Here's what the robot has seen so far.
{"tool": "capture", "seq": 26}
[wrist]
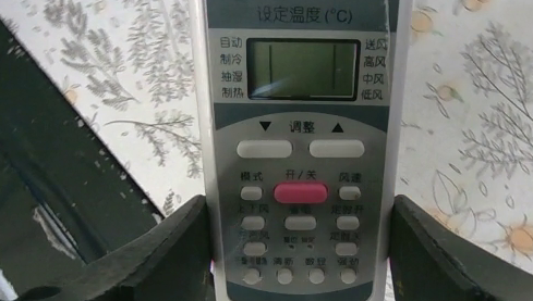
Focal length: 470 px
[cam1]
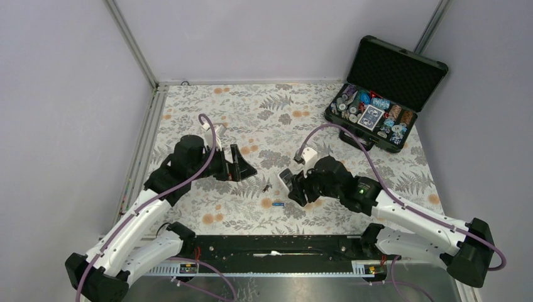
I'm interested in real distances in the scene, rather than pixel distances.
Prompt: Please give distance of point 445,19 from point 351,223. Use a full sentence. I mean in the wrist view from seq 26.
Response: Point 445,19 and point 351,223 are 175 mm apart.

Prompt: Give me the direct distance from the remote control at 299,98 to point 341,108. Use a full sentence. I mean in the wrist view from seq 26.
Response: The segment joining the remote control at 299,98 and point 341,108 has a length of 10 mm.

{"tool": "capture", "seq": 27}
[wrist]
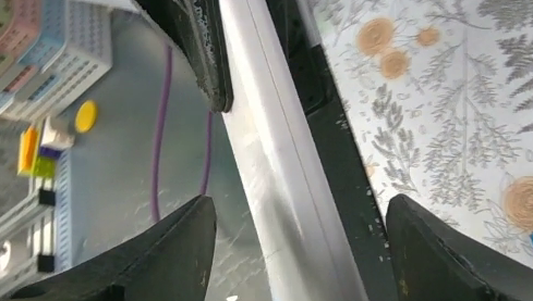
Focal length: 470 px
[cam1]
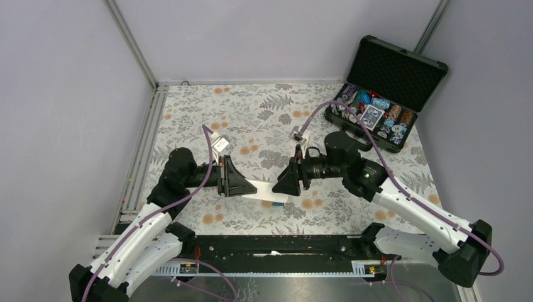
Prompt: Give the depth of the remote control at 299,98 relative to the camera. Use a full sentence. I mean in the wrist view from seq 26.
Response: From the lens, the remote control at 299,98 is about 117 mm away.

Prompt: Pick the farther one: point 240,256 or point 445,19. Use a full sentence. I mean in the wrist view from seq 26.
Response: Checking point 240,256 against point 445,19, the farther from the camera turns out to be point 445,19.

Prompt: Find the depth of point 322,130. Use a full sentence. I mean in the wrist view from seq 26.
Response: The estimated depth of point 322,130 from the camera is 120 mm.

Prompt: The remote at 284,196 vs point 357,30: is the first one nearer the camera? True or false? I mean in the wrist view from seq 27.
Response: true

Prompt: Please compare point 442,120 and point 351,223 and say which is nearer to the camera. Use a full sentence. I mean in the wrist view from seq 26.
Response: Of the two, point 442,120 and point 351,223, the one nearest the camera is point 351,223.

